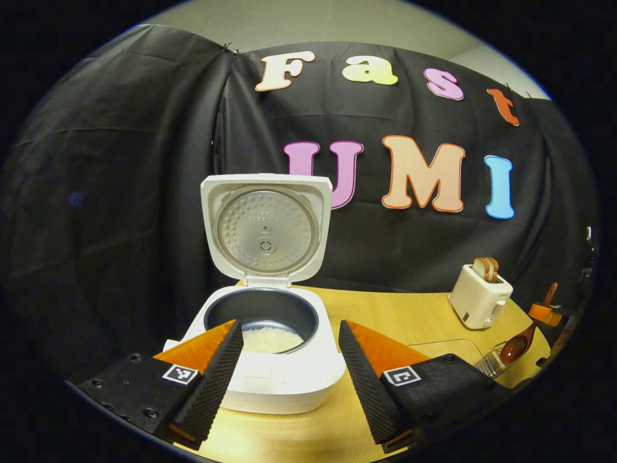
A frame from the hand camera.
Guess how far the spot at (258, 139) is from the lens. Maybe 0.738m.
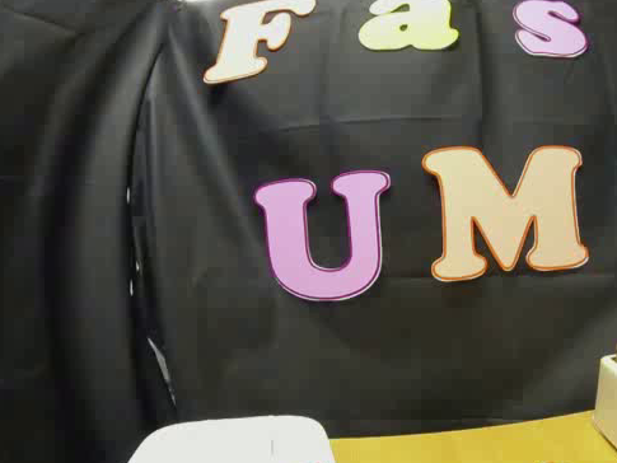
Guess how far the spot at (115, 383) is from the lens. Maybe 0.749m.
